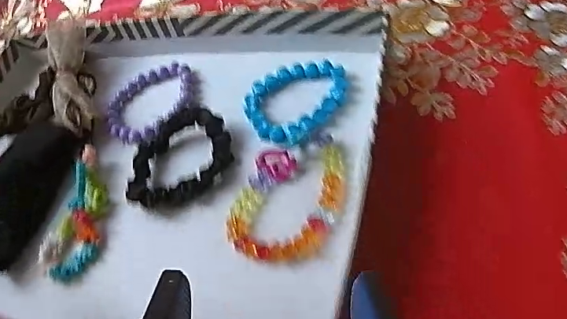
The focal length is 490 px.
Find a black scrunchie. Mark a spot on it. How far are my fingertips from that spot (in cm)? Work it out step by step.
Where the fingertips would meet: pixel (266, 296), depth ≈ 12.9 cm
Black scrunchie: pixel (195, 185), depth ≈ 27.3 cm
Ahead = object depth - fingertip depth = 27.3 - 12.9 = 14.4 cm
Right of the fingertips ≈ -3.9 cm
Down from the fingertips ≈ -2.4 cm
Straight-line distance = √(ahead² + right² + down²) = √(14.4² + (-3.9)² + (-2.4)²) = 15.1 cm
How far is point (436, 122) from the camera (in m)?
0.27
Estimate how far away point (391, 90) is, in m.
0.29
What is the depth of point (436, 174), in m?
0.25
